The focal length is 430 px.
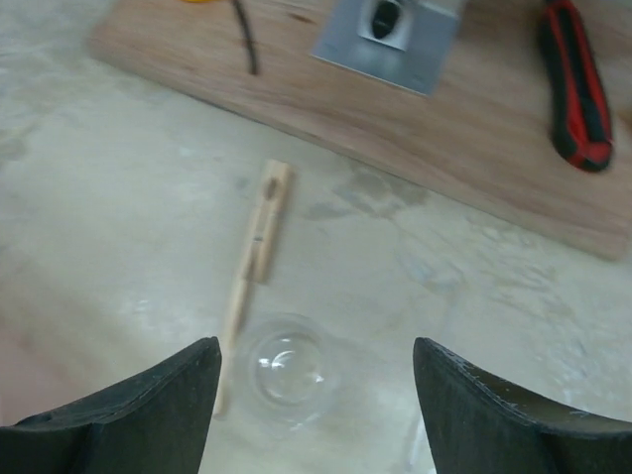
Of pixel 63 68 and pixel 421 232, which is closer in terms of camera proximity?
pixel 421 232

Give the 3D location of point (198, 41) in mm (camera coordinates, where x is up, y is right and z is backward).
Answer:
(157, -94, -347)

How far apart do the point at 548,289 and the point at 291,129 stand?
21.9 centimetres

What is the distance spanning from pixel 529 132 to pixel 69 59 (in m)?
0.37

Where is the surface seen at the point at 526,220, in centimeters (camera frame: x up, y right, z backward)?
(1.2, 15.1, -30.6)

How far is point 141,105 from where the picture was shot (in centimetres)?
34.4

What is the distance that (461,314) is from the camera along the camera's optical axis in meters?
0.29

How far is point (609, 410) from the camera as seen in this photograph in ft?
0.90

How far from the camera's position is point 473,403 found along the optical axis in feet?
0.29

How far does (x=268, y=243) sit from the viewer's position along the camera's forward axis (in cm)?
29.7

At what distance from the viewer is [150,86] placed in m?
0.35

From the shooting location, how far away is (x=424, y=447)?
0.883 feet

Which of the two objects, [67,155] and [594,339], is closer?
[594,339]

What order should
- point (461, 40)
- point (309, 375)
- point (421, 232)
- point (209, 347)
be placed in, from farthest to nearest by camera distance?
point (461, 40), point (421, 232), point (309, 375), point (209, 347)

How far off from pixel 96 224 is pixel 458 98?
0.944 feet

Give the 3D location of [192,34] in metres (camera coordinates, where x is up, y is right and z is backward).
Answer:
(0.164, -0.099, -0.349)

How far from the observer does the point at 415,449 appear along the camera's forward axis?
0.882 feet

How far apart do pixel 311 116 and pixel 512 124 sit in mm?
153

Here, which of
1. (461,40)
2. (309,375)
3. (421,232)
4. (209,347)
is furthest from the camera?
(461,40)

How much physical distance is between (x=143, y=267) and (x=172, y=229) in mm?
33

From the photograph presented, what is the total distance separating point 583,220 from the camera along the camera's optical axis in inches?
11.90

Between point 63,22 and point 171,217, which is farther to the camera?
point 63,22

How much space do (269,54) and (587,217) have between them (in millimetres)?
269
